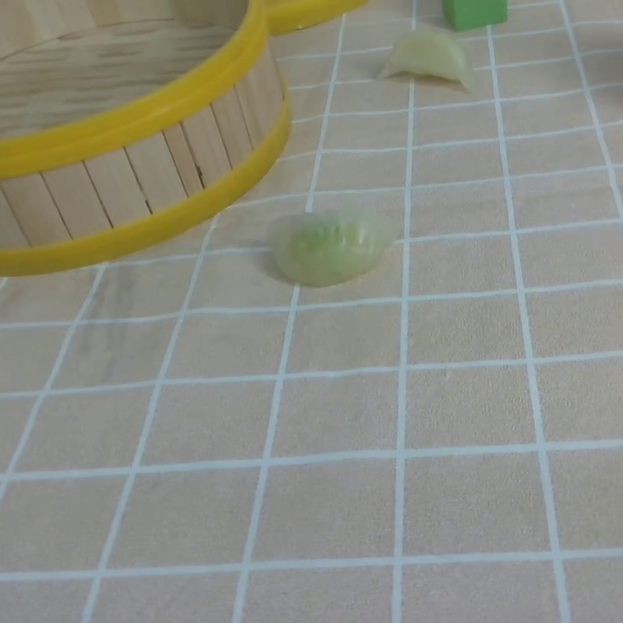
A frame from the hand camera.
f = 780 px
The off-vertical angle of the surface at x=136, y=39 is 86 deg.
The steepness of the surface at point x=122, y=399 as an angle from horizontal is 0 deg.
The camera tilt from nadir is 49 deg.
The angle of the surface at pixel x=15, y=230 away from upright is 1 deg.
